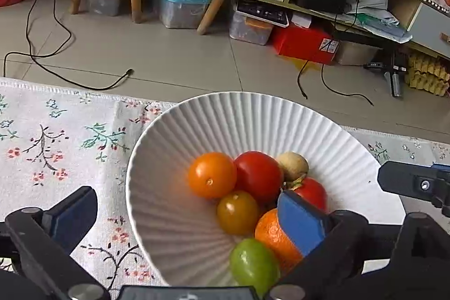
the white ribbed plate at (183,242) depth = 18.1cm
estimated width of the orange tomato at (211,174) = 3.0cm
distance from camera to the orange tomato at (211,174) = 20.1cm
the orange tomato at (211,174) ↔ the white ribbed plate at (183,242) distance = 4.4cm
